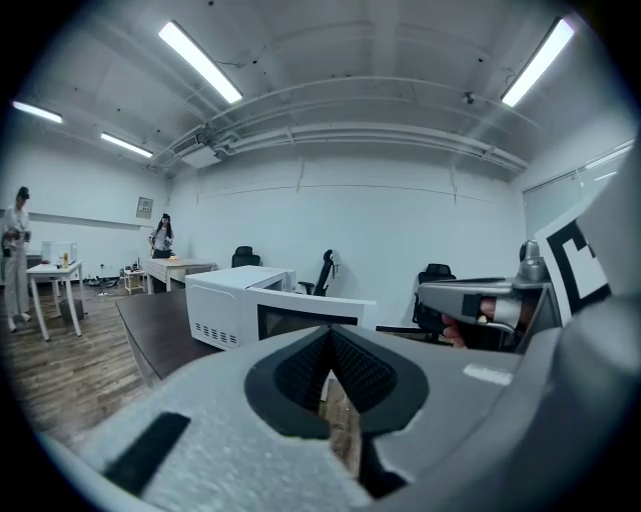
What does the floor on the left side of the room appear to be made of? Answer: Wood or wood-look planks
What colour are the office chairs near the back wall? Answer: Black
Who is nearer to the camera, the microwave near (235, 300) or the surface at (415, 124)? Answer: The microwave near (235, 300)
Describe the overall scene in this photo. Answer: A wide-angle view from a gripper shows a bright room with white walls, ceiling strip lights and exposed pipes. A white microwave with its door open sits on a dark table in front of the gripper, with black office chairs behind it. Two people stand near tables on the left side of the room.
